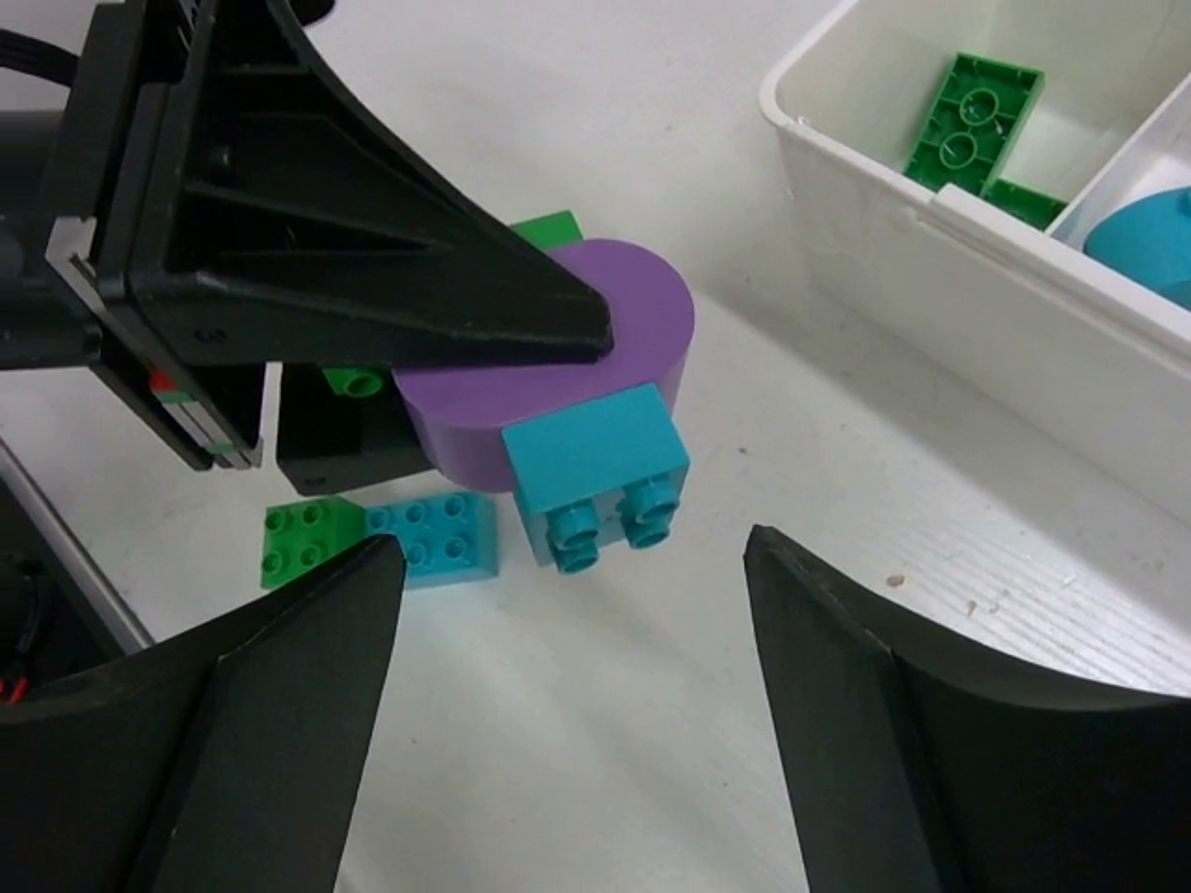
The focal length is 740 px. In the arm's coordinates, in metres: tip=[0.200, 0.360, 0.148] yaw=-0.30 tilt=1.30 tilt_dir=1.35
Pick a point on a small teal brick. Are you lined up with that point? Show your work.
Small teal brick: pixel (443, 531)
Spot straight below the gripper: (573, 546)
Gap right in the picture ≈ -0.084 m
Gap up in the picture ≈ 0.042 m
Picture right, in the arm's axes = (cos(yaw), sin(yaw)) = (cos(-0.30), sin(-0.30)) = (0.955, -0.296)
Picture up, in the arm's axes = (-sin(yaw), cos(yaw)) = (0.296, 0.955)
Move = gap right * picture right + gap up * picture up = -0.084 * (0.955, -0.296) + 0.042 * (0.296, 0.955) = (-0.068, 0.065) m
Goal = tip + move = (0.200, 0.360) + (-0.068, 0.065) = (0.132, 0.425) m
Length of the move = sqrt((-0.068)^2 + 0.065^2) = 0.094 m
Lined up (within 0.02 m)? 0.094 >= 0.02, so no
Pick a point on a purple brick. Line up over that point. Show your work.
Purple brick: pixel (460, 408)
Spot straight below the gripper: (573, 546)
Gap right in the picture ≈ -0.016 m
Gap up in the picture ≈ 0.022 m
Picture right, in the arm's axes = (cos(yaw), sin(yaw)) = (cos(-0.30), sin(-0.30)) = (0.955, -0.296)
Picture up, in the arm's axes = (-sin(yaw), cos(yaw)) = (0.296, 0.955)
Move = gap right * picture right + gap up * picture up = -0.016 * (0.955, -0.296) + 0.022 * (0.296, 0.955) = (-0.009, 0.026) m
Goal = tip + move = (0.200, 0.360) + (-0.009, 0.026) = (0.191, 0.386) m
Length of the move = sqrt((-0.009)^2 + 0.026^2) = 0.028 m
Already lined up (within 0.02 m)? 0.028 >= 0.02, so no
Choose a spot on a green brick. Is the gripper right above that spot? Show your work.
Green brick: pixel (307, 531)
Spot straight below the gripper: (573, 546)
Gap right in the picture ≈ -0.130 m
Gap up in the picture ≈ 0.040 m
Picture right, in the arm's axes = (cos(yaw), sin(yaw)) = (cos(-0.30), sin(-0.30)) = (0.955, -0.296)
Picture up, in the arm's axes = (-sin(yaw), cos(yaw)) = (0.296, 0.955)
Move = gap right * picture right + gap up * picture up = -0.130 * (0.955, -0.296) + 0.040 * (0.296, 0.955) = (-0.112, 0.077) m
Goal = tip + move = (0.200, 0.360) + (-0.112, 0.077) = (0.088, 0.437) m
Length of the move = sqrt((-0.112)^2 + 0.077^2) = 0.136 m
Lined up (within 0.02 m)? 0.136 >= 0.02, so no
